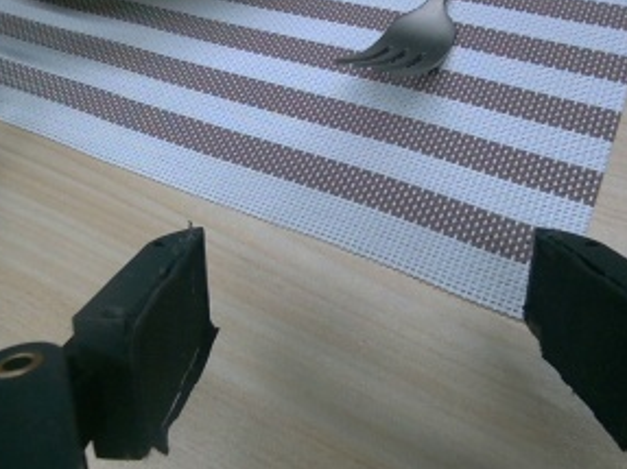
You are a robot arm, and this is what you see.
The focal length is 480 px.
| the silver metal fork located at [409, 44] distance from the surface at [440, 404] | 11 cm. |
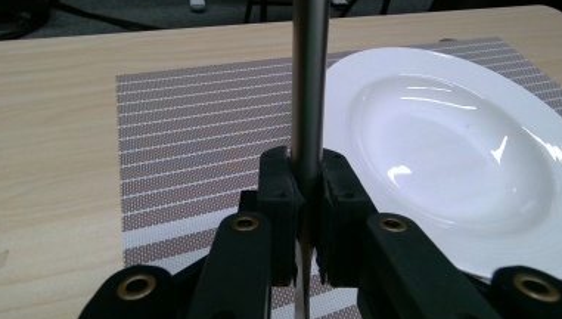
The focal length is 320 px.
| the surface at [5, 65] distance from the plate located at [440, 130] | 37 cm. |
